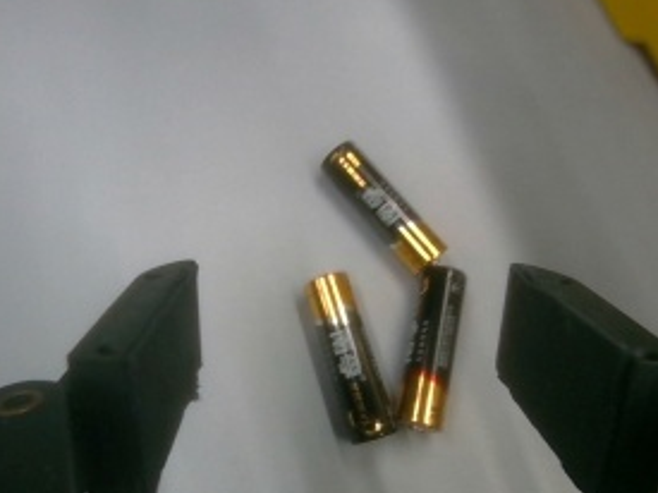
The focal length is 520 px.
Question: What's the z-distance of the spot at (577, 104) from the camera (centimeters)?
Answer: 21.1 centimeters from the camera.

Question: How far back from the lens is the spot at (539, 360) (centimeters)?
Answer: It's 8.9 centimeters away.

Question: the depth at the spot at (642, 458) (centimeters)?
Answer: It's 7.1 centimeters away.

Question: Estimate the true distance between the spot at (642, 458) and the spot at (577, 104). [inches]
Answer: 6.8 inches or so.

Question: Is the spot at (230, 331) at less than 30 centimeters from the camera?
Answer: yes

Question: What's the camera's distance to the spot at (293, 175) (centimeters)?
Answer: I'd estimate 17.7 centimeters.

